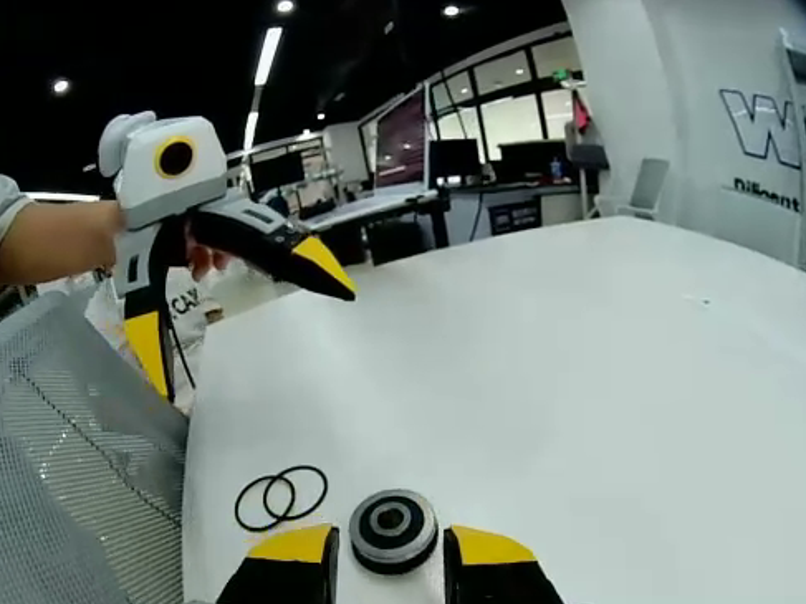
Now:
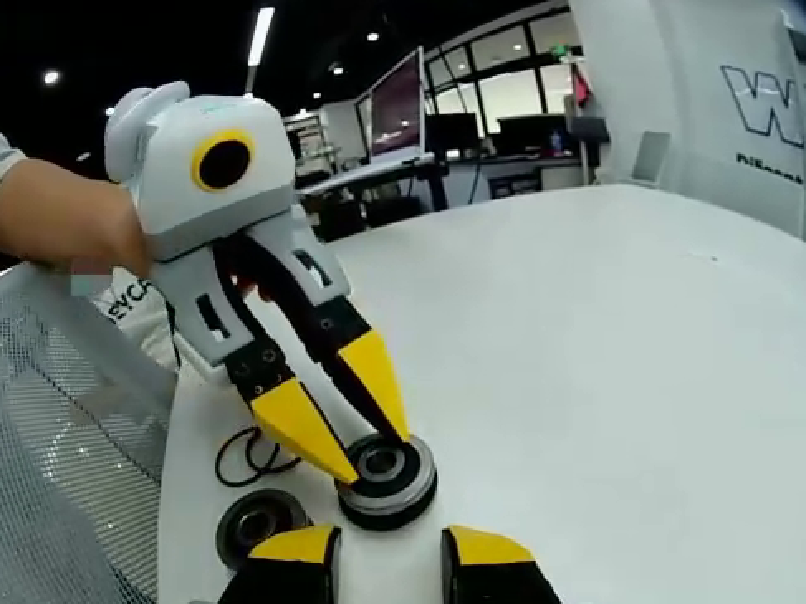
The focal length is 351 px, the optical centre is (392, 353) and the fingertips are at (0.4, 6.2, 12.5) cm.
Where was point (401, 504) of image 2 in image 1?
[406, 555]
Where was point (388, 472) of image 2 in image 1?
[395, 528]
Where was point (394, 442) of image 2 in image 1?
[401, 500]
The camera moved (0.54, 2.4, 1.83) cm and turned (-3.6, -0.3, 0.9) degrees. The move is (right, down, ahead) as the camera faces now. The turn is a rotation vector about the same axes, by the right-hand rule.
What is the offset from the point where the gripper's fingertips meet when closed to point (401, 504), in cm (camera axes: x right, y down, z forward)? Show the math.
In image 1: (406, 555)
Lens distortion: too large to triangulate
Estimated depth ≈ 12.2 cm
Right of the camera ≈ 0.3 cm
Down from the camera ≈ 5.6 cm
Offset = (right, down, depth) - fingertips = (0.3, 5.6, 12.2) - (0.4, 6.2, 12.5) = (-0.1, -0.6, -0.3) cm
Between the fingers? yes
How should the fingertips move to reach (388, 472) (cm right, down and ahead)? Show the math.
In image 1: (395, 528)
Lens distortion: too large to triangulate
Estimated depth ≈ 13.1 cm
Right of the camera ≈ -0.2 cm
Down from the camera ≈ 4.6 cm
Offset = (right, down, depth) - fingertips = (-0.2, 4.6, 13.1) - (0.4, 6.2, 12.5) = (-0.6, -1.6, 0.6) cm
Between the fingers? maybe
